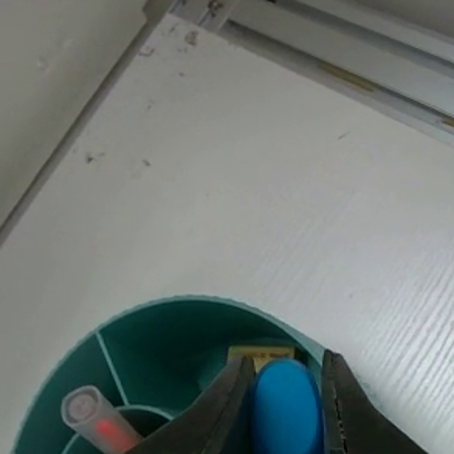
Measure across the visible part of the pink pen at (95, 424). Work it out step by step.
Physical size ≈ 1.3 cm
Edge pixels: (83, 437), (114, 407)
Size in the image = √((114 - 83)² + (437 - 407)²) = 43 px
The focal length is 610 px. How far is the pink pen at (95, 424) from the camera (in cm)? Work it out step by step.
Distance = focal length · physical size / size in the image = 610 · 1.3 / 43 = 18.4 cm
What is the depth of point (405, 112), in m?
0.35
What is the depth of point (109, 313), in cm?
35.5
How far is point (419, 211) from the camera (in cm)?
31.2
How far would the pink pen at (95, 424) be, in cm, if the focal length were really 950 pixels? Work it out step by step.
Distance = focal length · physical size / size in the image = 950 · 1.3 / 43 = 28.7 cm
